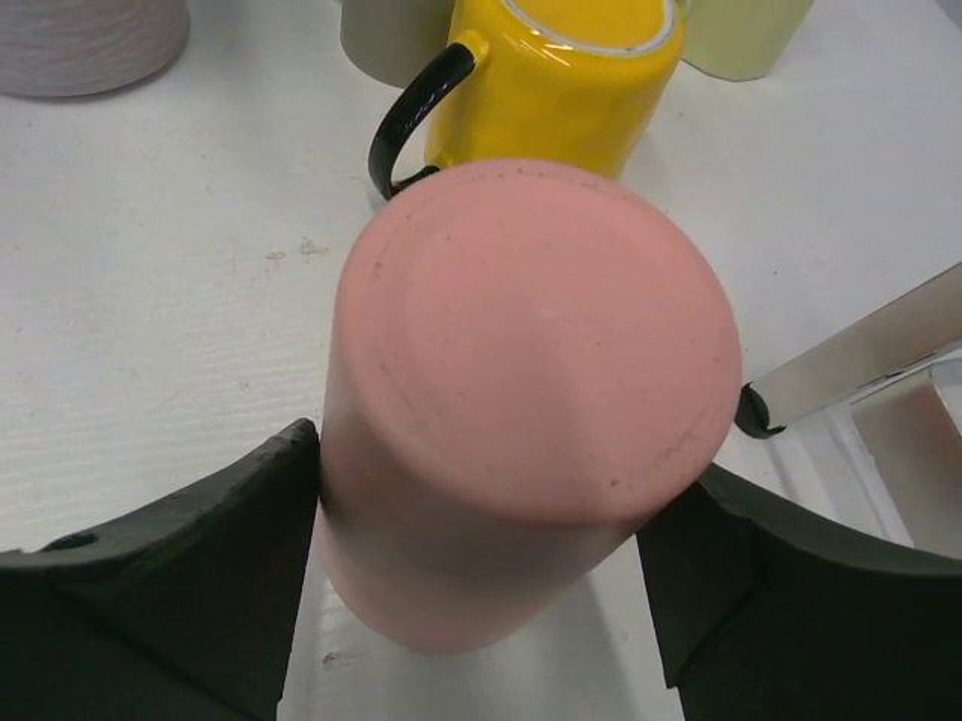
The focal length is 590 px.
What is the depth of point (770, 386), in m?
0.227
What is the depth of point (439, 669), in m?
0.176
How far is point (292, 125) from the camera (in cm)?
25.7
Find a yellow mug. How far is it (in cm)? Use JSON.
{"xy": [559, 81], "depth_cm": 19.0}
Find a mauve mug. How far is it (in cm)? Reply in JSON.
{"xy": [535, 374], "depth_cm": 8.0}
